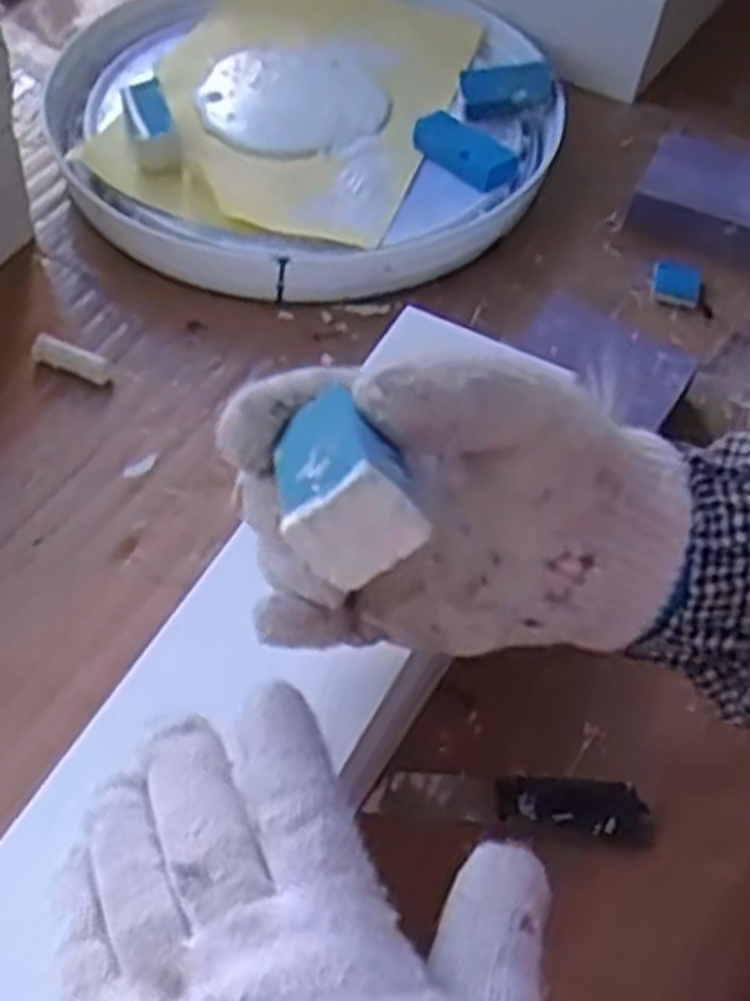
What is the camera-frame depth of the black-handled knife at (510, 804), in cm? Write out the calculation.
Edge pixels: (374, 788), (654, 822)
Actual size across the view ≈ 11.0 cm
Size in the image = √((654 − 374)² + (822 − 788)²) = 282 px
Focal length ≈ 1080 px
Depth = focal length × actual size / size in the image = 1080 × 11.0 / 282 = 42.1 cm
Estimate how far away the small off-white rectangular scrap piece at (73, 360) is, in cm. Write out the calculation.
Edge pixels: (32, 344), (113, 377)
Actual size across the view ≈ 4.6 cm
Size in the image = √((113 − 32)² + (377 − 344)²) = 87 px
Depth = focal length × actual size / size in the image = 1080 × 4.6 / 87 = 57.1 cm
